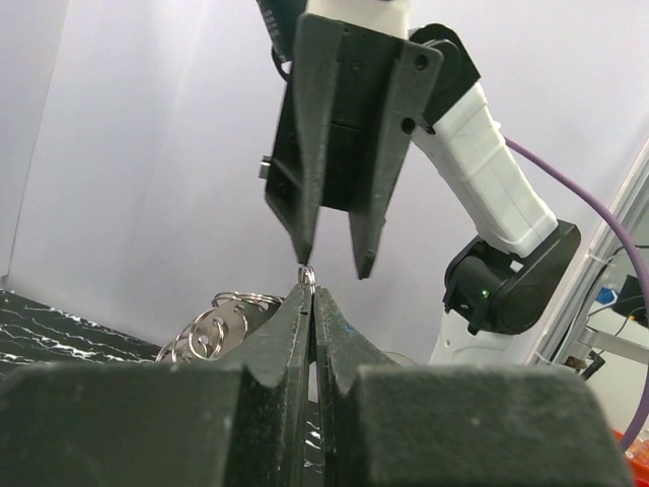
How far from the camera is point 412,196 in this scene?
70.9cm

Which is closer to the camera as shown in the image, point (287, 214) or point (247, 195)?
point (287, 214)

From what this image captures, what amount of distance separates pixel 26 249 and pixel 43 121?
0.255m

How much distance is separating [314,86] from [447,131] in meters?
0.172

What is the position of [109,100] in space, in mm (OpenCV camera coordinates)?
(-373, -261, 705)

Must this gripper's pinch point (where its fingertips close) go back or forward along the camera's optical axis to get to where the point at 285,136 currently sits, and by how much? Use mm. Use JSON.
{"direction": "forward", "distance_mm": 72}

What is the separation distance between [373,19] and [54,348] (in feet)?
2.307

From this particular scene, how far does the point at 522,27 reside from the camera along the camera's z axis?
64.2 cm

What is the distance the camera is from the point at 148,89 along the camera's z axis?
692mm

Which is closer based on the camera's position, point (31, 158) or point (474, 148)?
point (474, 148)

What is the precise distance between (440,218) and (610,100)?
1.113 feet

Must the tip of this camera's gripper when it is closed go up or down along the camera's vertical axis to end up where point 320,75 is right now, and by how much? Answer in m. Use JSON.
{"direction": "up", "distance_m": 0.103}

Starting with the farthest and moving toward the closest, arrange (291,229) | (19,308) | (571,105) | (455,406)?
(19,308), (571,105), (291,229), (455,406)

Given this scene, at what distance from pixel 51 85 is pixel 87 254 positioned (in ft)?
1.031

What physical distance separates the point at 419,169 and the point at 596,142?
0.307 m

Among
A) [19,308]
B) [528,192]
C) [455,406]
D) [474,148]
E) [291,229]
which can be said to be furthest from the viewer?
[19,308]

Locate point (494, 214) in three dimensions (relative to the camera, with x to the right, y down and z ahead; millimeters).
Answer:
(169, -31, 378)

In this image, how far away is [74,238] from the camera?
771mm

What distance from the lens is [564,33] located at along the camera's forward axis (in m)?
0.642

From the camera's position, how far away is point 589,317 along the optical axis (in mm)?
791

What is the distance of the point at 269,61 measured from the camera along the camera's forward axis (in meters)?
0.667

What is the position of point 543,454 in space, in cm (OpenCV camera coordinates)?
(1.7, 1.6, 3.0)

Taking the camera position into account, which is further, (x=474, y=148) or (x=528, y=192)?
(x=528, y=192)

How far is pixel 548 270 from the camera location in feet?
1.285

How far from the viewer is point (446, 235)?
2.368ft

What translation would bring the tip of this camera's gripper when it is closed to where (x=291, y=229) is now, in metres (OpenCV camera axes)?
(-0.011, -0.027, 0.053)

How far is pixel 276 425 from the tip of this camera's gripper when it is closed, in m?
0.099
